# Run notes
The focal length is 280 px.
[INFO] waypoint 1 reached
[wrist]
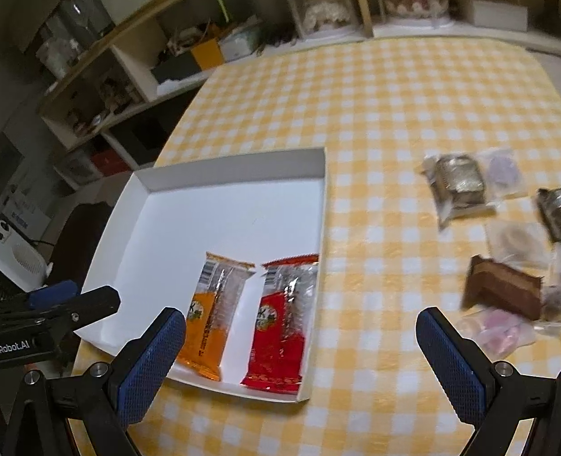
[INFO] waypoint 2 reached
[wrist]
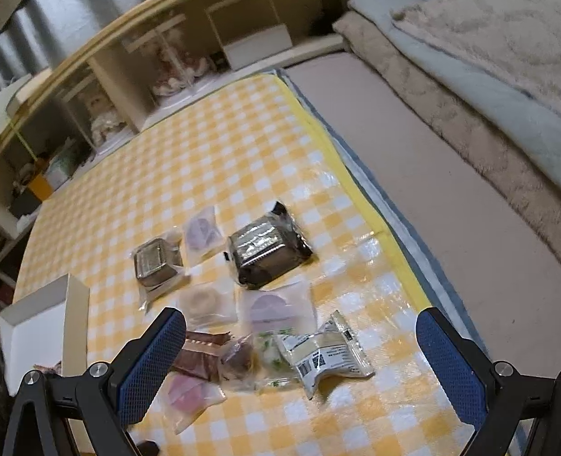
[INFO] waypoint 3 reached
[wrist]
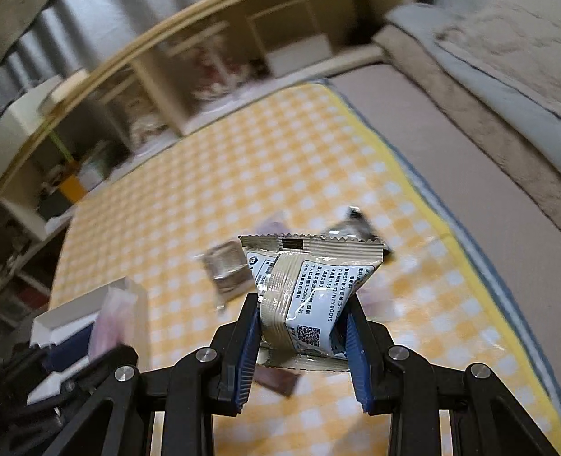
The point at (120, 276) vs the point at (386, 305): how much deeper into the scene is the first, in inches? 7.1
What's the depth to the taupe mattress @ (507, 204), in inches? 11.5
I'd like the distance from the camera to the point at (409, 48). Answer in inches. 17.6
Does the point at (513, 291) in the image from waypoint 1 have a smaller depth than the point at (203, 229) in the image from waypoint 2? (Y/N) Y
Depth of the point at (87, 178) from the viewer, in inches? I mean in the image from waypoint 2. 23.0
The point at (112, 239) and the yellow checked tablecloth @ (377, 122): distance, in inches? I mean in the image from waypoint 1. 17.2
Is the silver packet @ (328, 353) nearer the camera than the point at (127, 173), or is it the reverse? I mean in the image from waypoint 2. silver packet @ (328, 353)
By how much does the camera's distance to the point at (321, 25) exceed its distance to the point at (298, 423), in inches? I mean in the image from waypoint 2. 19.7
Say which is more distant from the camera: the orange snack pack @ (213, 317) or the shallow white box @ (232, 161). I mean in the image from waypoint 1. shallow white box
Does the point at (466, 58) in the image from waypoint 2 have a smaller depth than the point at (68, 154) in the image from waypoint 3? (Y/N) Y
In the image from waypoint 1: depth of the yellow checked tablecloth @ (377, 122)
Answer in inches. 14.6
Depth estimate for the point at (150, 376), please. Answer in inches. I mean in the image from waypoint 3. 2.8
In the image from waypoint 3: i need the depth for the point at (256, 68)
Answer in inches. 27.9
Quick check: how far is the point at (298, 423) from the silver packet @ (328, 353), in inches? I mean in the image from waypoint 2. 2.7
